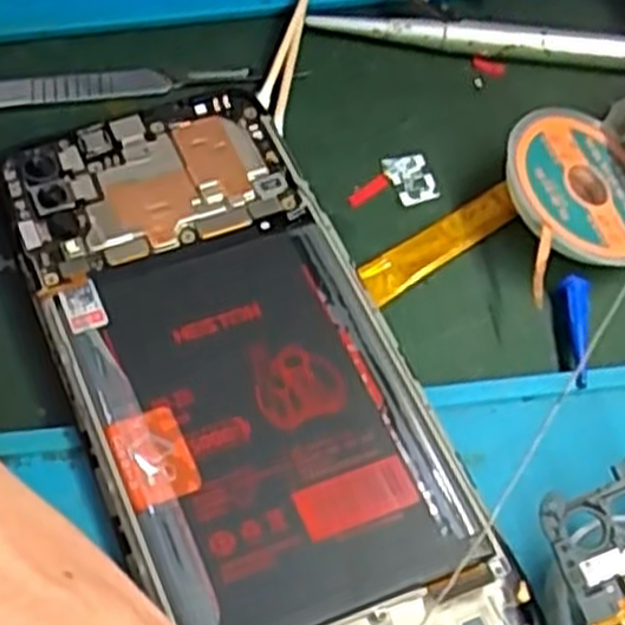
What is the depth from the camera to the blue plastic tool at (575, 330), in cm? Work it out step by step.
Opposite edges: (573, 273), (577, 386)
Real size across the line of sight ≈ 2.7 cm
Apparent size = √((577 − 573)² + (386 − 273)²) = 113 px
Focal length ≈ 920 px
Distance from the camera = focal length × real size ÷ apparent size = 920 × 2.7 ÷ 113 = 22.0 cm
